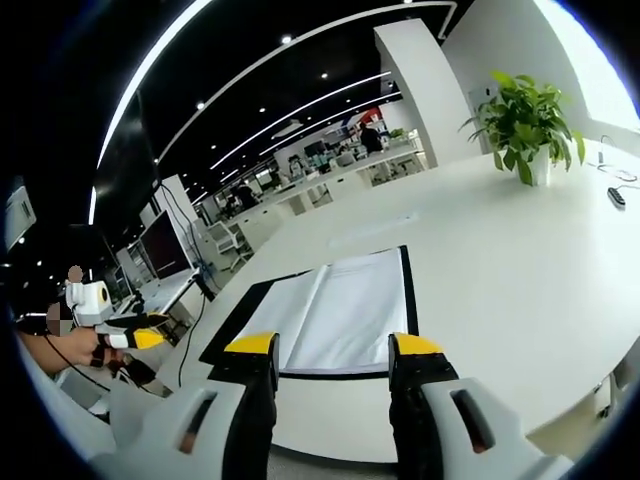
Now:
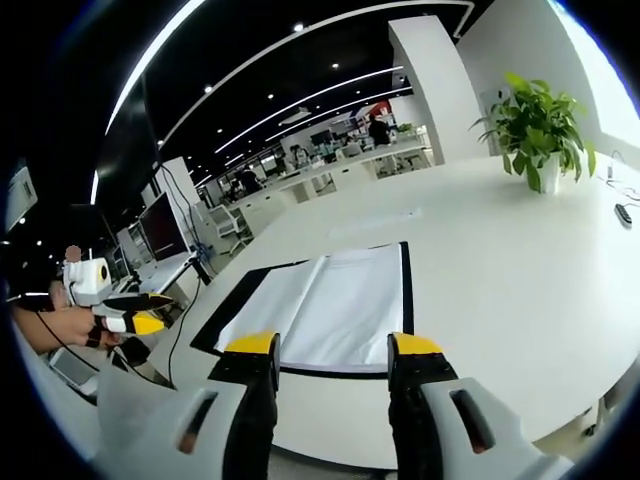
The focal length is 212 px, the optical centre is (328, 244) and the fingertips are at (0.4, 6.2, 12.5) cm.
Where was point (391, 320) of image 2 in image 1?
[395, 322]
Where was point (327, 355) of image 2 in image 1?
[336, 359]
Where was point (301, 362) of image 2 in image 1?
[311, 367]
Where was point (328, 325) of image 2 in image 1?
[334, 332]
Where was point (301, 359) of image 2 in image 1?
[311, 365]
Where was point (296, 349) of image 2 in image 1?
[305, 356]
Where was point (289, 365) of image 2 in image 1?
[299, 371]
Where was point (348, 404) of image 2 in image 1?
[358, 403]
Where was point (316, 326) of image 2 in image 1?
[323, 333]
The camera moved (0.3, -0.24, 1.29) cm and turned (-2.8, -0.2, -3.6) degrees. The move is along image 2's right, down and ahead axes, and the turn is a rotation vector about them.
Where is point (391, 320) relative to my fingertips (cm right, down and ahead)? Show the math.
Match in image 1: (395, 322)
Lens distortion: small
Corrected for the turn = (395, 322) rotated by (2.8, 0.2, 3.6) degrees = (390, 314)
Parallax in y = 314 - 320 = -6 px, too small to triangulate
Estimated depth ≈ 27.4 cm
Right of the camera ≈ 8.8 cm
Down from the camera ≈ 10.7 cm
From the fingertips = (right, down, depth) - fingertips = (8.8, 10.7, 27.4) - (0.4, 6.2, 12.5) = (8.4, 4.5, 14.9) cm
Between the fingers? no
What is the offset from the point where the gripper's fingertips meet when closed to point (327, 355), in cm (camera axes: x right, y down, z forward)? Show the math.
Match in image 1: (336, 359)
Lens distortion: too large to triangulate
Estimated depth ≈ 26.1 cm
Right of the camera ≈ -0.1 cm
Down from the camera ≈ 15.1 cm
From the fingertips = (right, down, depth) - fingertips = (-0.1, 15.1, 26.1) - (0.4, 6.2, 12.5) = (-0.5, 8.9, 13.6) cm
Between the fingers? no
